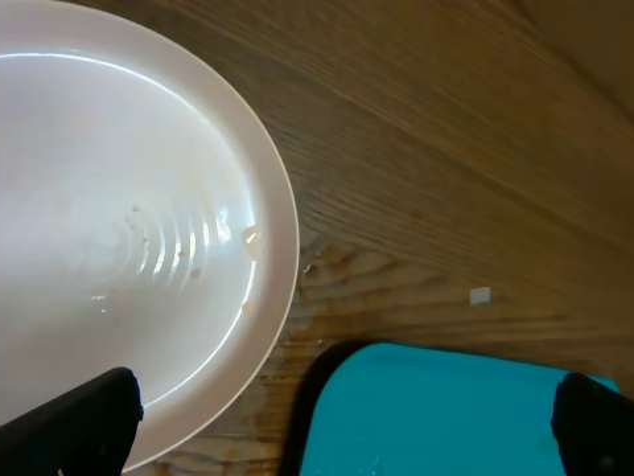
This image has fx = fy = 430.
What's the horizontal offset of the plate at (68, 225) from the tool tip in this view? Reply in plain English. Lining my fingers up with the plate at (68, 225) takes a sideways move of 12.0 centimeters left.
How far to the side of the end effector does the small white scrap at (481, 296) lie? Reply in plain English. The lateral move that lines the hand up with the small white scrap at (481, 296) is 11.1 centimeters right.
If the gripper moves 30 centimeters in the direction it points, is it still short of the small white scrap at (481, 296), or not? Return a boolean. false
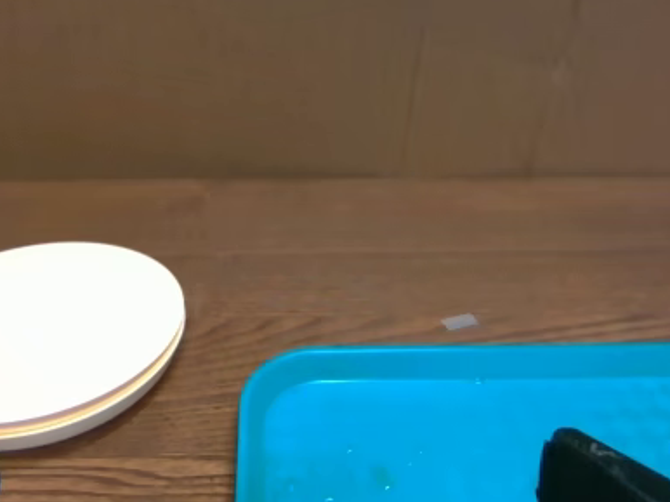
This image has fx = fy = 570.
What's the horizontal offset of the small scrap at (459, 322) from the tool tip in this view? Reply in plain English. Lining my fingers up with the small scrap at (459, 322) takes a sideways move of 13.5 centimeters right.
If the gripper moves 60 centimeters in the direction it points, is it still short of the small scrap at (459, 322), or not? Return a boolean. false
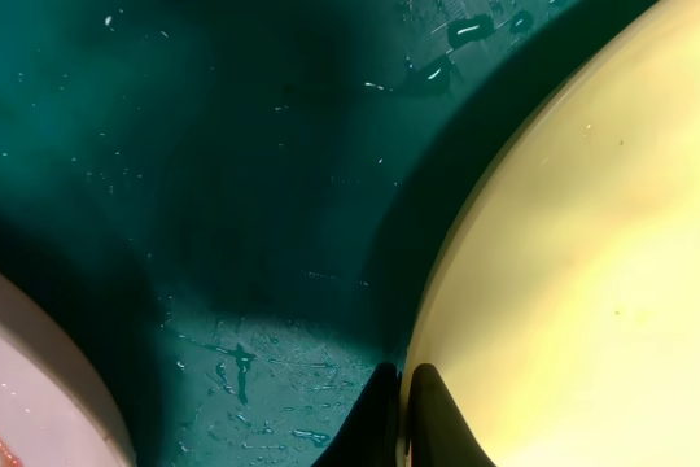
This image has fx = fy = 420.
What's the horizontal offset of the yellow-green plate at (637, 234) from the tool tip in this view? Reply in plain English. Lining my fingers up with the yellow-green plate at (637, 234) takes a sideways move of 5.6 centimeters right.
